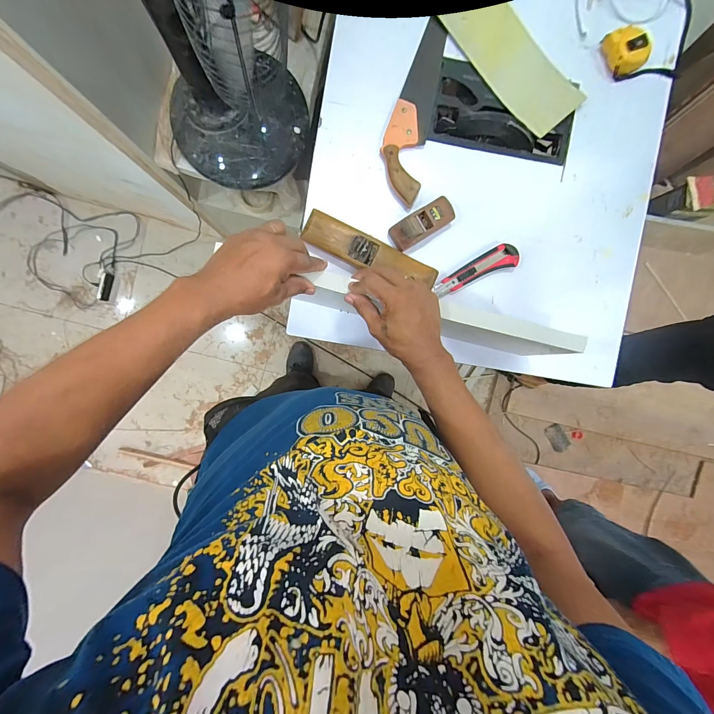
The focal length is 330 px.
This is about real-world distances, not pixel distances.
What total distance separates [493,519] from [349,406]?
161mm

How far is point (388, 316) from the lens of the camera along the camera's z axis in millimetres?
386

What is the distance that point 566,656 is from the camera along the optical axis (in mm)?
169

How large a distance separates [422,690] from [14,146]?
1.60 metres

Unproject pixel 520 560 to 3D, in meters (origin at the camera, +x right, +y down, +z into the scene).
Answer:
(0.116, 0.144, 0.234)

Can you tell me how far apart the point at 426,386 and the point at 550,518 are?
0.589 ft

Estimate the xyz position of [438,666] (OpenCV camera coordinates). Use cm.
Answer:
(3.9, 15.0, 16.0)

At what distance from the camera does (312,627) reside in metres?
0.15

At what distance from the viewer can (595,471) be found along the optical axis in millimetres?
1494

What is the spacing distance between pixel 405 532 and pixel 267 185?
2.482ft

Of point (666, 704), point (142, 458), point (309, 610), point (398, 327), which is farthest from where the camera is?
point (142, 458)

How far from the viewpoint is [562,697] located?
149mm

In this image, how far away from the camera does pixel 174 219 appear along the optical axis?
4.271 ft

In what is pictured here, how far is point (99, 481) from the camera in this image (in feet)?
4.87

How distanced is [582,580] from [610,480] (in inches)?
59.85

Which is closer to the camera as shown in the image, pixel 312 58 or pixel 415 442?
pixel 415 442

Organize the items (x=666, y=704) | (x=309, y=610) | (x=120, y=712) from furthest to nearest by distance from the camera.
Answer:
(x=666, y=704) > (x=309, y=610) > (x=120, y=712)

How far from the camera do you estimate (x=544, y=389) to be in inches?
56.41

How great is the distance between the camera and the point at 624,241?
0.59 metres

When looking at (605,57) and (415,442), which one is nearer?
(415,442)

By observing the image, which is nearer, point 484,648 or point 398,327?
point 484,648

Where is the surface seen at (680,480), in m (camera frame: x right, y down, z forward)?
(1.448, 0.553, 1.480)

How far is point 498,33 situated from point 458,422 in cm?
67.0
